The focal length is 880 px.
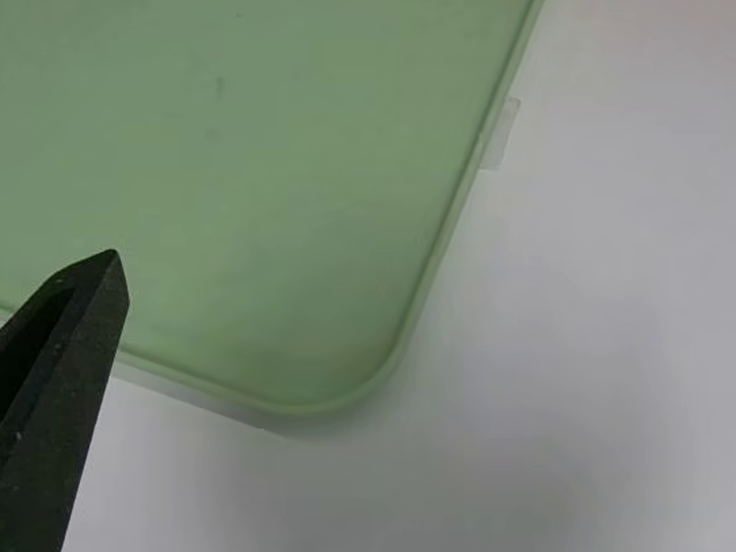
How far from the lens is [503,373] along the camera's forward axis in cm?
27.5

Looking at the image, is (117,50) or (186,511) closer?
(186,511)

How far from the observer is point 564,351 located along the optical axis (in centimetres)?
27.5

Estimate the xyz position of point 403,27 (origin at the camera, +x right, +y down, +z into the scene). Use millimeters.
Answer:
(14, -94, 338)

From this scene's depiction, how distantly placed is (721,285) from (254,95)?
18.0 cm

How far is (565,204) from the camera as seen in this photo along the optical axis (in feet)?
0.98

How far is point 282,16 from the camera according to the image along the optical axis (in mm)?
349

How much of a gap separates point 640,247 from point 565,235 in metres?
0.02

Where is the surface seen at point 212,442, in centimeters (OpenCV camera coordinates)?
(-4.9, 5.3, 27.8)

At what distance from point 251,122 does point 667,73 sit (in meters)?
0.15

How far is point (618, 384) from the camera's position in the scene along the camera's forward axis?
26.8 centimetres

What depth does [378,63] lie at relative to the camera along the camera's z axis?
13.09 inches

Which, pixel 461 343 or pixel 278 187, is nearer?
pixel 461 343

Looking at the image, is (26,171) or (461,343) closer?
(461,343)

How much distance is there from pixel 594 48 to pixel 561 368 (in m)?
0.12

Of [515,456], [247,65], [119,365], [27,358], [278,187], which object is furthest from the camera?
[247,65]

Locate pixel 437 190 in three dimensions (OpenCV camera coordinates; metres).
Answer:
(0.024, -0.029, 0.306)

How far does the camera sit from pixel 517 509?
0.26 metres

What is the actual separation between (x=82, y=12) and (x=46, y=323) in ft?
0.97

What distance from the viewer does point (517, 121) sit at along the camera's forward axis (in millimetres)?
315

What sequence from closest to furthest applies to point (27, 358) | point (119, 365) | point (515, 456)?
1. point (27, 358)
2. point (515, 456)
3. point (119, 365)

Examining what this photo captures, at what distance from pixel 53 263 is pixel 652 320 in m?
0.21

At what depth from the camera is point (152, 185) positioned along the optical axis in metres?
0.32
